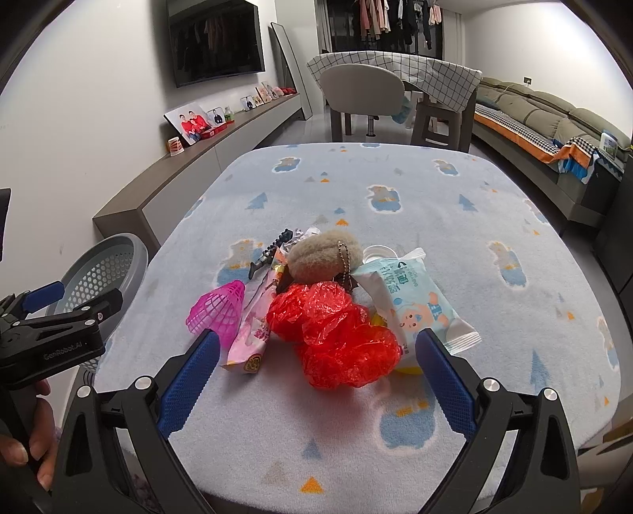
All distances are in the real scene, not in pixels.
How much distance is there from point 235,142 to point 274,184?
3.207 ft

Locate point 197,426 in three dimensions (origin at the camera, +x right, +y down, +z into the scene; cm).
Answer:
(-10.2, 13.2, 15.6)

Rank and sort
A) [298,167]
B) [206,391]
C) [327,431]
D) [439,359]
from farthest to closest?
1. [298,167]
2. [206,391]
3. [327,431]
4. [439,359]

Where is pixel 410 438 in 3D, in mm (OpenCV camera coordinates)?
(71, 128, 143)

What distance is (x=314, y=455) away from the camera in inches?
5.59

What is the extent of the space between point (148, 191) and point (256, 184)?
0.518 metres

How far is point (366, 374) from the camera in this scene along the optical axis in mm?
130

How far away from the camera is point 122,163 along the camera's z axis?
717mm

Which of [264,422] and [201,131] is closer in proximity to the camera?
[264,422]

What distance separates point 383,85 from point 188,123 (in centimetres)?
97.6

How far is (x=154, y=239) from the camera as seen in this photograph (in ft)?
2.201

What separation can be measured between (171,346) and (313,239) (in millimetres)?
182

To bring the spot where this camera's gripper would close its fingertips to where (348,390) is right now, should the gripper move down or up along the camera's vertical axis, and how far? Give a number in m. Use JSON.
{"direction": "down", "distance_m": 0.061}

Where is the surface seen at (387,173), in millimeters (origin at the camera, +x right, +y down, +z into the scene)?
(136, -187, 431)

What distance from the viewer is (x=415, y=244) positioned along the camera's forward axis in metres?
0.288

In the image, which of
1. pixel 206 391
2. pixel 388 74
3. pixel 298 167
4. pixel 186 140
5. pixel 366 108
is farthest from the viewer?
pixel 186 140

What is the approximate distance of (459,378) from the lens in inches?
2.75

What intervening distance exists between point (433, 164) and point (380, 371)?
497mm

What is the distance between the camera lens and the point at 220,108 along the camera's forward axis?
1.248m

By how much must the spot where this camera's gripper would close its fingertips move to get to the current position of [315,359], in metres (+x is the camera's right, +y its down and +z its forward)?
(-0.003, 0.023, 0.024)

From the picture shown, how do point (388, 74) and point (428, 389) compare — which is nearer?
point (428, 389)

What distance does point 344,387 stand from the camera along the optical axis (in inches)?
7.06

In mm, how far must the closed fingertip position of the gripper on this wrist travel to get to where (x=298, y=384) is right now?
82

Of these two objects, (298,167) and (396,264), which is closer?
(396,264)

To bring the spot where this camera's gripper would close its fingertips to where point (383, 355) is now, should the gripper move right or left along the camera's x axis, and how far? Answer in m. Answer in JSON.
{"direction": "right", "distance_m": 0.038}

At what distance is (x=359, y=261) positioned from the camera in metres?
0.224

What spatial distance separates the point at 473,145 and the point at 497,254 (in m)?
2.532
